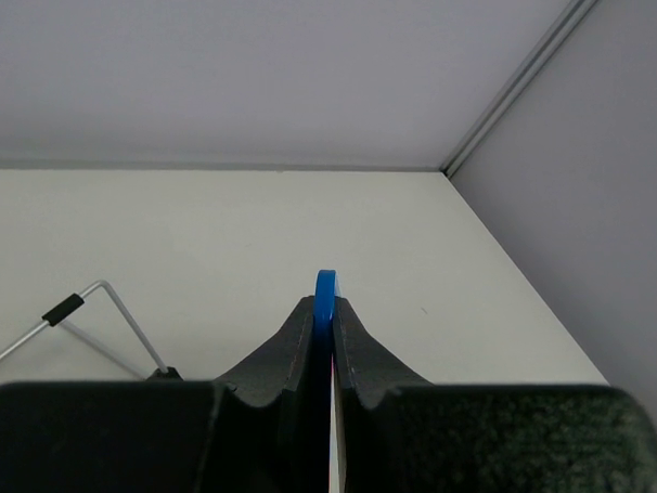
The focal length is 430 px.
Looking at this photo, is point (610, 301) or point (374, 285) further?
point (610, 301)

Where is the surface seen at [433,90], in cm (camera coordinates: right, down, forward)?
(18.6, -27.7, 76.1)

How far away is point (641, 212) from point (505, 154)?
0.280m

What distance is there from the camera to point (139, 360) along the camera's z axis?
40.0 centimetres

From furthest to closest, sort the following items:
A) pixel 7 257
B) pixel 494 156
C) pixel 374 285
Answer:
pixel 494 156 > pixel 374 285 > pixel 7 257

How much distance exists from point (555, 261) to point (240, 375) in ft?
2.857

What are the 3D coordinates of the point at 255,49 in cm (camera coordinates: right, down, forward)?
(-9.2, -24.8, 54.0)

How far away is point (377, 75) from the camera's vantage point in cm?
67.1

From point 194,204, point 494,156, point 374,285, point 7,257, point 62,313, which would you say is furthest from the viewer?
point 494,156

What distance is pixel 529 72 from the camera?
82.4 cm

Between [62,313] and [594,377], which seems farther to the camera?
[594,377]

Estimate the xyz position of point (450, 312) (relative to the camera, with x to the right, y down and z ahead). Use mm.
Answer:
(190, 103, 660)

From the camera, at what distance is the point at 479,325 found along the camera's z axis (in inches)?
26.34

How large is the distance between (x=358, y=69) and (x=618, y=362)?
0.672 meters

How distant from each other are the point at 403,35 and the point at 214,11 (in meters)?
0.286

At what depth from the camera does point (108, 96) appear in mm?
500

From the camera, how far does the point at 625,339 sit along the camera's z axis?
28.70 inches

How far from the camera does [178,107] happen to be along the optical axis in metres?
0.553

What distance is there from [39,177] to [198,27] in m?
0.255

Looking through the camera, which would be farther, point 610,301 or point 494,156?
point 494,156

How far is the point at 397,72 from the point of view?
2.246 feet

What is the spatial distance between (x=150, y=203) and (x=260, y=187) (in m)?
0.171

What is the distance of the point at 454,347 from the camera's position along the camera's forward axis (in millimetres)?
610
